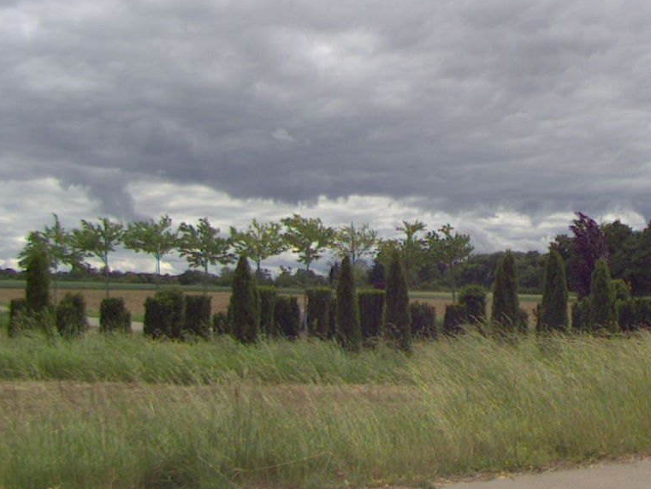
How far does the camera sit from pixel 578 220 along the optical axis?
27067 mm

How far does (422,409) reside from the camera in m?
7.86

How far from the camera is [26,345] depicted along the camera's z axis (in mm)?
17999

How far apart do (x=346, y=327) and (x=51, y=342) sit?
6166 mm

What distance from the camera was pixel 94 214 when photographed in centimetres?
2841

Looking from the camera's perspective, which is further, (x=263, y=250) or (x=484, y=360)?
(x=263, y=250)

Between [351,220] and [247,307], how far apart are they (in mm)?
8595

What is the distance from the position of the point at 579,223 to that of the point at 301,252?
30.4ft

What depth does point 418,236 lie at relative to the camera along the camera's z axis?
27868 mm

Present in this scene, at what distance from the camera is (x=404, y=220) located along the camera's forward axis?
27.8m

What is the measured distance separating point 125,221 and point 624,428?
22.1 m

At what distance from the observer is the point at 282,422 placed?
7.43m

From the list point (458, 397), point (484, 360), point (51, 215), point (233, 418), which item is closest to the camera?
point (233, 418)

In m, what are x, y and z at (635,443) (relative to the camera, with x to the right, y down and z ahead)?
(3.06, 1.88, 7.93)

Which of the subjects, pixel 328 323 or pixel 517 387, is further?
pixel 328 323

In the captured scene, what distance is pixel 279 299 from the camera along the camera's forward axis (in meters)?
23.5

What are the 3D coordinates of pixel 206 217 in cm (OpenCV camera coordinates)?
(-371, -83, 2801)

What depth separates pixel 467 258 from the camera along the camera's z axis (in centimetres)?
2810

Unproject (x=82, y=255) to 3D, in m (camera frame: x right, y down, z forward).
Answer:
(-7.84, 0.37, 29.27)

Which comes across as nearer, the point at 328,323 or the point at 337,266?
the point at 337,266

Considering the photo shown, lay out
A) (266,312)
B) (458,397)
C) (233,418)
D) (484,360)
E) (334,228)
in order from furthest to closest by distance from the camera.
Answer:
(334,228), (266,312), (484,360), (458,397), (233,418)

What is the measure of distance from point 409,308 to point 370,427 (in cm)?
1557

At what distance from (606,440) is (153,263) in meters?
22.2
